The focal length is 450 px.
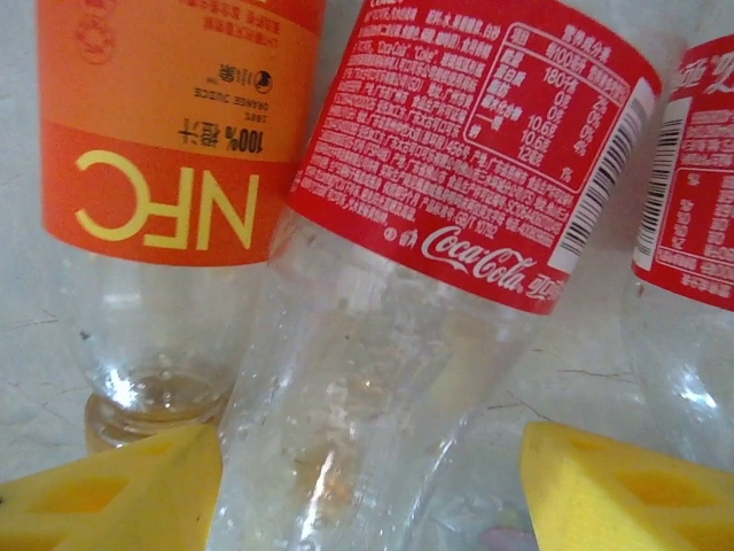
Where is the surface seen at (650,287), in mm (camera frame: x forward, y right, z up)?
(90, 58, -2)

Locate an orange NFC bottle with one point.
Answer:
(173, 138)

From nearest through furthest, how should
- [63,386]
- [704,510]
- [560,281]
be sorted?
[704,510] < [560,281] < [63,386]

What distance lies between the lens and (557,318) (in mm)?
127

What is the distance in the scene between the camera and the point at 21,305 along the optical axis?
17.3 centimetres

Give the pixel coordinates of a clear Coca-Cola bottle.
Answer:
(390, 346)

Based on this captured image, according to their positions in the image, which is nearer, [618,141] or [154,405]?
[618,141]

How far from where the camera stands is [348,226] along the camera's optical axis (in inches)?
3.09

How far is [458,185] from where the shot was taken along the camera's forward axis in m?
0.07

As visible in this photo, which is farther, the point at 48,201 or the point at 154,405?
the point at 154,405

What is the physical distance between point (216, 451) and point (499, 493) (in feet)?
0.31

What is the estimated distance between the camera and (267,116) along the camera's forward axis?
0.09m

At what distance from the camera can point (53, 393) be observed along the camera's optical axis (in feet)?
0.58

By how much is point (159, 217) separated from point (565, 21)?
0.08m

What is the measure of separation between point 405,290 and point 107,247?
0.06 meters

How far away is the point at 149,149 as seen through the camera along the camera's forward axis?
8.5cm

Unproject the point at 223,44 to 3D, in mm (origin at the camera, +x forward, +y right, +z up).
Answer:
(81, -25, 42)

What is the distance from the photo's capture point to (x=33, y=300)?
0.561ft

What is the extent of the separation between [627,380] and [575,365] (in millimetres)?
15
